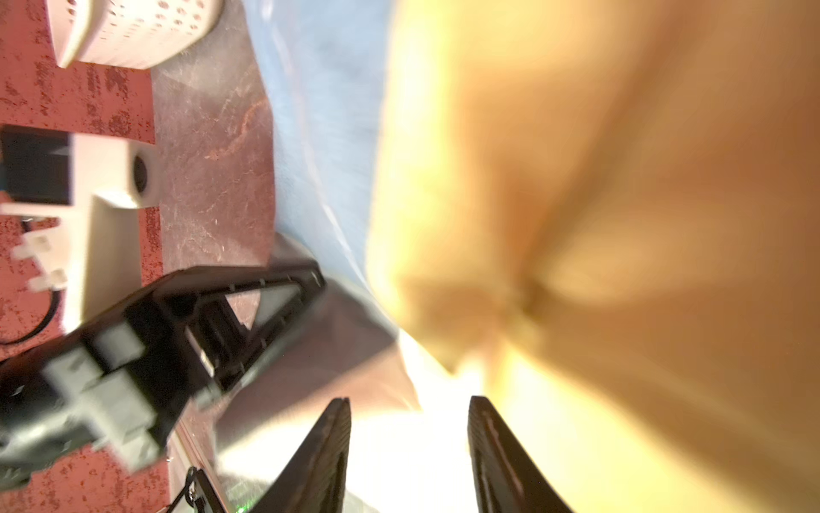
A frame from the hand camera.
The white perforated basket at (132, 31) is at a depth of ten inches.
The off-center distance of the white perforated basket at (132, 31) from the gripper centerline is nine inches left.
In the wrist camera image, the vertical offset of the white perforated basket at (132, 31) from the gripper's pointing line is five inches up.
